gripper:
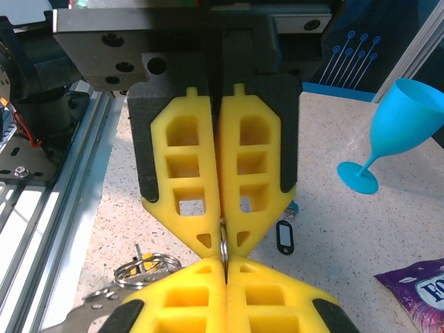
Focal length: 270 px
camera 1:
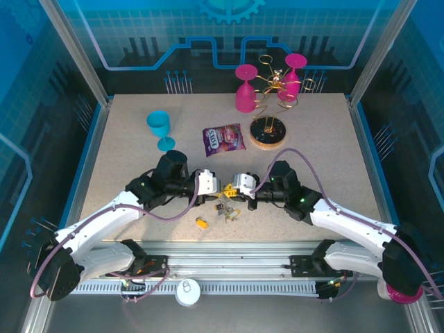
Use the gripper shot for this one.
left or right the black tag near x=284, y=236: right
